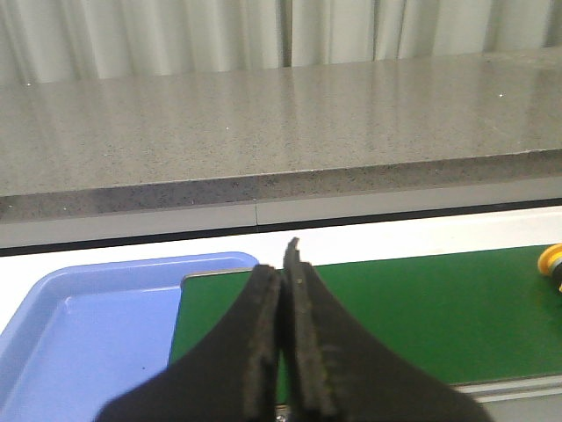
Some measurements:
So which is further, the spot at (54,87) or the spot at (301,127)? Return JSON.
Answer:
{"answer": "spot at (54,87)"}
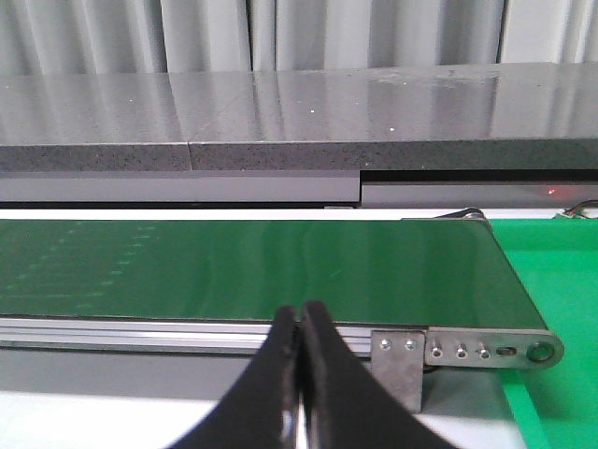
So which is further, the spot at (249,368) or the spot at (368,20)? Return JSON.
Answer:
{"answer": "spot at (368,20)"}
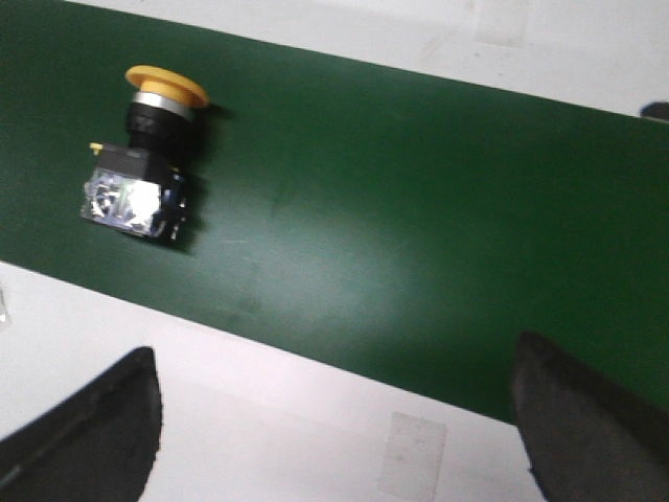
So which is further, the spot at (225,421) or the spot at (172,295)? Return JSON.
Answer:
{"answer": "spot at (225,421)"}
